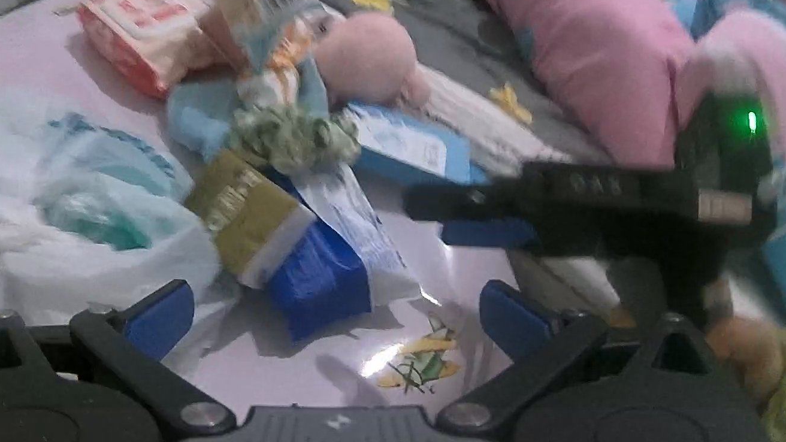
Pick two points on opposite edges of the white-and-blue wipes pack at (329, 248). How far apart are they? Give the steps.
Real size ≈ 9.4 cm
Edges: (302, 174), (354, 316)
Size in pixels = √((354 - 302)² + (316 - 174)²) = 151 px
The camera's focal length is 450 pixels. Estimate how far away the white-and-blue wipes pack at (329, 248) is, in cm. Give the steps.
Depth = focal length · real size / size in pixels = 450 · 9.4 / 151 = 28.0 cm
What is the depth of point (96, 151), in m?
0.226
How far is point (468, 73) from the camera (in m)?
0.473
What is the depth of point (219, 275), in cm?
24.2
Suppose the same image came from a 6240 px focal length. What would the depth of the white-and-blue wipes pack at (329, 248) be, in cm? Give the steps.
Depth = focal length · real size / size in pixels = 6240 · 9.4 / 151 = 388.5 cm
